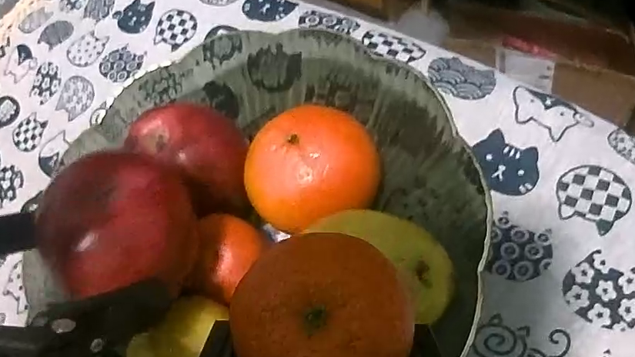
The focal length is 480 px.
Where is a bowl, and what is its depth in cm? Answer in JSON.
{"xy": [243, 73], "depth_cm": 29.9}
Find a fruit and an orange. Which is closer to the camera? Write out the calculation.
Fruit: at (320, 319), depth ~ 9.6 cm
Orange: at (230, 243), depth ~ 21.6 cm
Depths: 9.6 < 21.6
Closer to the camera: fruit
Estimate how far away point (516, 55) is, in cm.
52.7
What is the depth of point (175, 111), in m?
0.234
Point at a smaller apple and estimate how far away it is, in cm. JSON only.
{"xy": [192, 138], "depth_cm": 22.8}
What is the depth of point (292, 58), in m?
0.289
